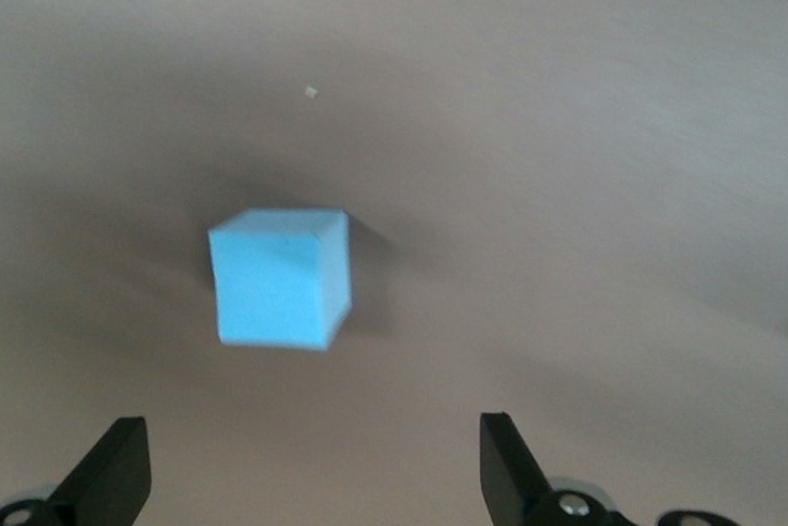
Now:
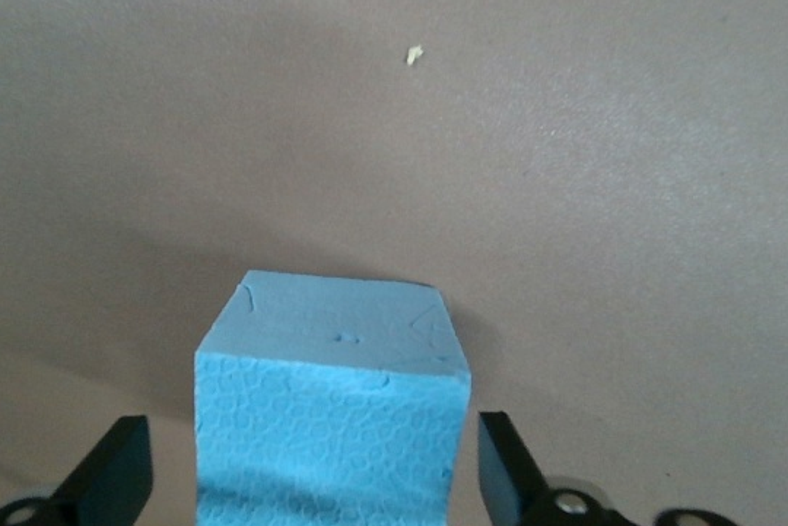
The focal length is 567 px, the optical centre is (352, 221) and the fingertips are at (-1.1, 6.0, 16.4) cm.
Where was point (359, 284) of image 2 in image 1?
[302, 211]
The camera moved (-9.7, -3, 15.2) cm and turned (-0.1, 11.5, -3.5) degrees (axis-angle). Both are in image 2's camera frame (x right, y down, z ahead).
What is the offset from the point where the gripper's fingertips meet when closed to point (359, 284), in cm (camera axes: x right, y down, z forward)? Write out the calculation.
In image 1: (302, 211)
Lens distortion: small
Without the rotation = (302, 211) rotated by (0.1, -11.5, 3.5) degrees = (184, 203)
Disparity in x = 184 - 359 = -175 px
Pixels from centre = 184 - 352 = -168 px
Depth = (focal length * move right - pixels from centre * move ahead) / disparity = (567 * (-9.7) - (-168) * 15.2) / (-175) = (-5499.9 - (-2553.6)) / (-175) = -2946.3 / (-175) = 16.8 cm
Right of the camera = (x - centre x) * depth / focal length = (359 - 352) * 16.8 / 567 = 0.2 cm
Down from the camera = (y - centre y) * depth / focal length = (284 - 221) * 16.8 / 567 = 1.9 cm
Offset = (right, down, depth) - fingertips = (0.2, 1.9, 16.8) - (-1.1, 6.0, 16.4) = (1.3, -4.1, 0.4) cm
Between the fingers? no
